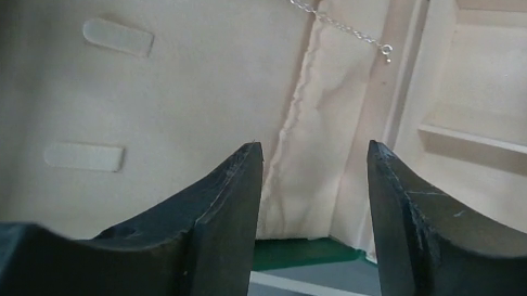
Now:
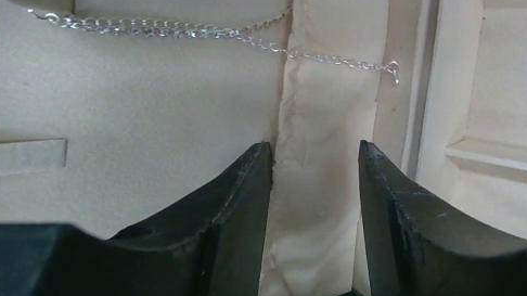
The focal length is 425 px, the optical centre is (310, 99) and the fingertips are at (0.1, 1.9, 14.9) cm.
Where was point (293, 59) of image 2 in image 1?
[320, 20]
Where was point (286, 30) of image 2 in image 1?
out of view
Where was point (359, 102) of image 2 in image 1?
[359, 69]
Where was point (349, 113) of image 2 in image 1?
[351, 76]
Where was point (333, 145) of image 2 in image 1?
[336, 99]
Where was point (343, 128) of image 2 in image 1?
[344, 87]
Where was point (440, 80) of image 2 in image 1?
[422, 68]
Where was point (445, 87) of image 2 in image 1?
[424, 70]
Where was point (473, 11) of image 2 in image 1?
[450, 19]
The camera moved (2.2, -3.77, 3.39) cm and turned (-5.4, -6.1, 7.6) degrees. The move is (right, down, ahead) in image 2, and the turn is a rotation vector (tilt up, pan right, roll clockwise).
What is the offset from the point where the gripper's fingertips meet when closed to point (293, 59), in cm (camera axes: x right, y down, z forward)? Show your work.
Match in image 1: (320, 20)
Lens distortion: small
Corrected for the turn = (320, 20) rotated by (5.4, 6.1, -7.6) degrees = (353, -27)
Shift in y = -27 - 59 = -86 px
Pixels from centre = -27 - 99 = -126 px
Depth = (focal length · move down - pixels from centre · move ahead) / shift = (425 · (-3.77) - (-126) · 3.39) / (-86) = (-1602.25 - (-427.14)) / (-86) = -1175.11 / (-86) = 13.7 cm
Right of the camera = (x - centre x) · depth / focal length = (293 - 310) · 13.7 / 425 = -0.5 cm
Down from the camera = (y - centre y) · depth / focal length = (59 - 99) · 13.7 / 425 = -1.3 cm
From the fingertips = (right, down, depth) - fingertips = (-0.5, -1.3, 13.7) - (0.1, 1.9, 14.9) = (-0.6, -3.2, -1.2) cm
Would the fingertips close on that exact spot? no
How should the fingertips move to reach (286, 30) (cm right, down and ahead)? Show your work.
Match in image 1: out of view, so can't triangulate
Depth by eye ≈ 14.3 cm
Right of the camera = (x - centre x) · depth / focal length = (286 - 310) · 14.3 / 425 = -0.8 cm
Down from the camera = (y - centre y) · depth / focal length = (30 - 99) · 14.3 / 425 = -2.3 cm
From the fingertips = (right, down, depth) - fingertips = (-0.8, -2.3, 14.3) - (0.1, 1.9, 14.9) = (-0.9, -4.2, -0.6) cm
Would the fingertips close on that exact spot? no
